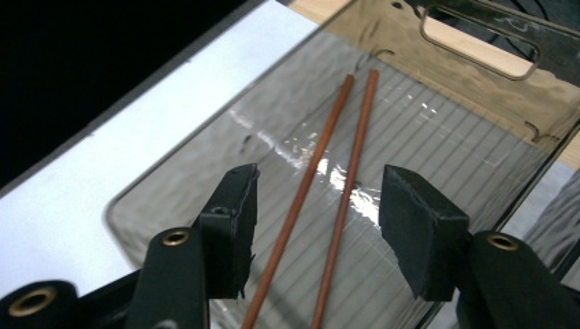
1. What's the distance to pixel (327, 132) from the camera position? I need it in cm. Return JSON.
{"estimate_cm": 25}
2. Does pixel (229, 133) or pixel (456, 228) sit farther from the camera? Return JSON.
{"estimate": "pixel (229, 133)"}
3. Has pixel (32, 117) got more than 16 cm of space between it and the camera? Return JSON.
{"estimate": true}
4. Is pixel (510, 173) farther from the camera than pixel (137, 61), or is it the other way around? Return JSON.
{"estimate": "pixel (137, 61)"}
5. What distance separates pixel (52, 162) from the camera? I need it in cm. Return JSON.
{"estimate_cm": 29}
